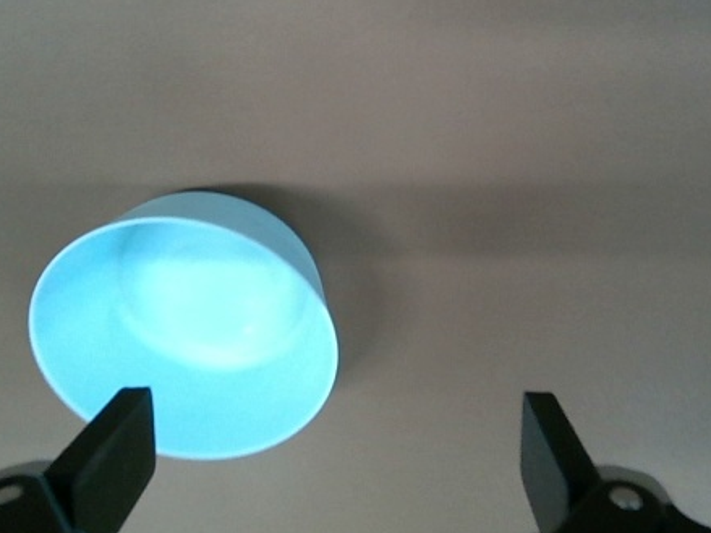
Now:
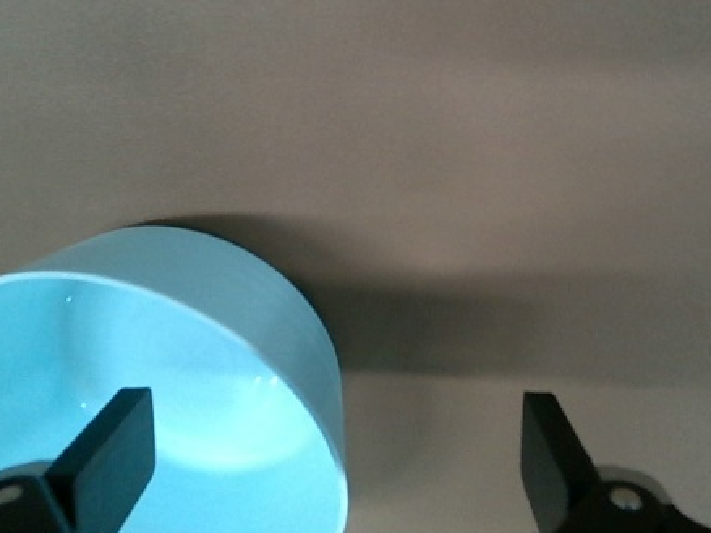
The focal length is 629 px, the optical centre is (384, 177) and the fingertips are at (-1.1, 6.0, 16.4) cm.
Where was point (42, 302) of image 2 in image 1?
[113, 240]
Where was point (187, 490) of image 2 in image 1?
[206, 383]
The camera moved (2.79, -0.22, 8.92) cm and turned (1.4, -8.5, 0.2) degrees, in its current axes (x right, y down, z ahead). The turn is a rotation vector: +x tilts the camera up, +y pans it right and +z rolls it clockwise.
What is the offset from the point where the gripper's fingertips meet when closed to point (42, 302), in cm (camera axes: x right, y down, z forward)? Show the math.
Match in image 1: (113, 240)
Lens distortion: small
With the camera's turn undone = (113, 240) rotated by (-1.4, 8.5, -0.2) degrees = (217, 253)
Disparity in x = 217 - 42 = 175 px
Pixels from centre = 217 - 384 = -167 px
Depth = (focal length * move right - pixels from centre * move ahead) / disparity = (629 * 2.79 - (-167) * 8.92) / 175 = (1754.91 - (-1489.64)) / 175 = 3244.55 / 175 = 18.5 cm
Right of the camera = (x - centre x) * depth / focal length = (42 - 384) * 18.5 / 629 = -10.1 cm
Down from the camera = (y - centre y) * depth / focal length = (302 - 177) * 18.5 / 629 = 3.7 cm
Offset = (right, down, depth) - fingertips = (-10.1, 3.7, 18.5) - (-1.1, 6.0, 16.4) = (-9.0, -2.3, 2.1) cm
Is that point where the fingertips would close? no
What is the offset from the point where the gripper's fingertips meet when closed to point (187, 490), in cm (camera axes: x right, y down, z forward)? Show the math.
Match in image 1: (206, 383)
Lens distortion: small
With the camera's turn undone = (206, 383) rotated by (-1.4, 8.5, -0.2) degrees = (303, 394)
Disparity in x = 303 - 187 = 116 px
Pixels from centre = 303 - 384 = -81 px
Depth = (focal length * move right - pixels from centre * move ahead) / disparity = (629 * 2.79 - (-81) * 8.92) / 116 = (1754.91 - (-722.52)) / 116 = 2477.43 / 116 = 21.4 cm
Right of the camera ~ -6.8 cm
Down from the camera ~ 10.8 cm
Offset = (right, down, depth) - fingertips = (-6.8, 10.8, 21.4) - (-1.1, 6.0, 16.4) = (-5.7, 4.8, 5.0) cm
Is that point where the fingertips would close? no
